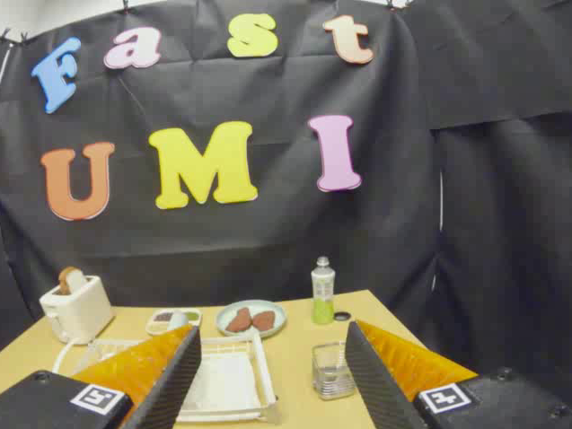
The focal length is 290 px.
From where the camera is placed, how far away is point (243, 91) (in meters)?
0.922

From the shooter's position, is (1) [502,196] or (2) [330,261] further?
(2) [330,261]

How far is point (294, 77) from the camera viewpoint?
0.942 m

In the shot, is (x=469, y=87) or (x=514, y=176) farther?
(x=469, y=87)

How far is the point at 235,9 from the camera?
858mm

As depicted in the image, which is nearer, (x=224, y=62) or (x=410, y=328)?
(x=224, y=62)

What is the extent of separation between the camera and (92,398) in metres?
0.054

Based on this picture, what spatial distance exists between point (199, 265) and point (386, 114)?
949 mm

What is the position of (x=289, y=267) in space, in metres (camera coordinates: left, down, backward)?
(-0.014, 0.221, -1.029)

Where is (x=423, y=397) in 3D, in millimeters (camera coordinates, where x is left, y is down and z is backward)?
(-45, 66, -66)

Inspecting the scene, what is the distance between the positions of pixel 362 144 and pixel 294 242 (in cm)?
47.2

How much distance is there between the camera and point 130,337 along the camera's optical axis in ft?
2.092

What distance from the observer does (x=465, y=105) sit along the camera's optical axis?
31.39 inches

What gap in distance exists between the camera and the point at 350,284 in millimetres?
1075

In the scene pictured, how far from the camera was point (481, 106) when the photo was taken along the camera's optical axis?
725 mm

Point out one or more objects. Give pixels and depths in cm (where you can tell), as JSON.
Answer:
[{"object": "green bottle", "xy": [323, 292], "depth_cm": 73.7}, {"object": "small clear basket", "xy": [331, 371]}, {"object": "small dish", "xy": [174, 321]}, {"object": "white toaster", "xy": [77, 308], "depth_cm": 56.2}, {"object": "plate", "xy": [251, 330]}, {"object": "white dish rack", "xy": [262, 374], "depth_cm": 42.2}]

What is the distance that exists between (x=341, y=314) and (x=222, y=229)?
508 mm

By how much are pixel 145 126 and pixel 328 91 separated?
669mm
